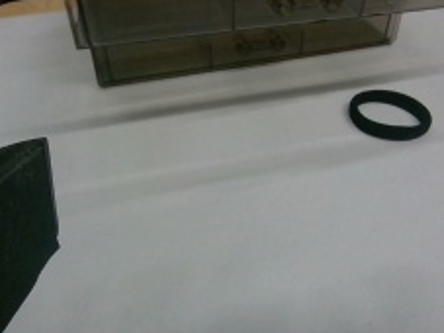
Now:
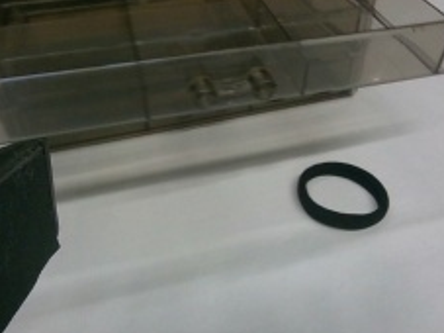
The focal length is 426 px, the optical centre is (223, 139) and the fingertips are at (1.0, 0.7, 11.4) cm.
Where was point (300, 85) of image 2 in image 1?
[358, 8]
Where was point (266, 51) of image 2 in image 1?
out of view
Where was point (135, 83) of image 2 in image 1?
out of view
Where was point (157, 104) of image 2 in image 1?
[241, 18]
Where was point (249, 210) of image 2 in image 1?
[306, 126]
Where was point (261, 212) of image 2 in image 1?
[316, 127]
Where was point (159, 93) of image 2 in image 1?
[244, 7]
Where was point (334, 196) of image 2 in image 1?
[383, 115]
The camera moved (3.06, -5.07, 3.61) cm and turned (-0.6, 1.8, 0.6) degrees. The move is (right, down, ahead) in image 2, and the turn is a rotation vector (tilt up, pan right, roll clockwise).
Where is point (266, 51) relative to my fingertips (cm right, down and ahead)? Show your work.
Same point in image 1: out of view, so can't triangulate
Estimated depth ≈ 17.7 cm
Right of the camera = (x - centre x) × depth / focal length = (266 - 223) × 17.7 / 426 = 1.8 cm
Down from the camera = (y - centre y) × depth / focal length = (51 - 139) × 17.7 / 426 = -3.7 cm
From the fingertips = (right, down, depth) - fingertips = (1.8, -3.7, 17.7) - (1.0, 0.7, 11.4) = (0.8, -4.4, 6.3) cm
Between the fingers? no
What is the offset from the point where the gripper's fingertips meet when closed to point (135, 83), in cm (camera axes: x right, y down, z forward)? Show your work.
Same point in image 1: out of view, so can't triangulate
Estimated depth ≈ 17.2 cm
Right of the camera = (x - centre x) × depth / focal length = (135 - 223) × 17.2 / 426 = -3.6 cm
Down from the camera = (y - centre y) × depth / focal length = (83 - 139) × 17.2 / 426 = -2.3 cm
From the fingertips = (right, down, depth) - fingertips = (-3.6, -2.3, 17.2) - (1.0, 0.7, 11.4) = (-4.6, -3.0, 5.8) cm
Between the fingers? no
